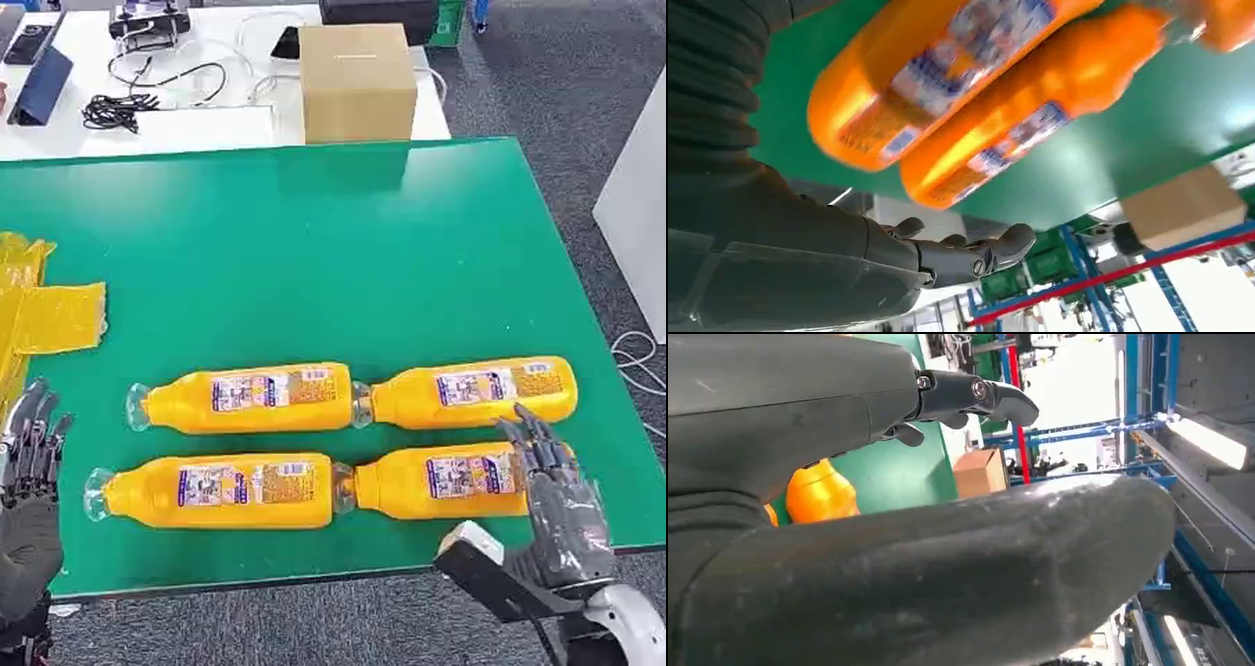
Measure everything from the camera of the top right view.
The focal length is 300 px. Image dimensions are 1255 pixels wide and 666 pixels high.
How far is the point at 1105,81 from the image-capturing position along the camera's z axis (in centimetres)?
22.3

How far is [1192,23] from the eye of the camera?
20.8 centimetres

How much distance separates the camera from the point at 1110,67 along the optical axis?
218 mm

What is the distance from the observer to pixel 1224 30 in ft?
0.667

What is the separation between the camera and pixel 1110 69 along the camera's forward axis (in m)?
0.219

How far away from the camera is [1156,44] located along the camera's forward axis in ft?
0.712
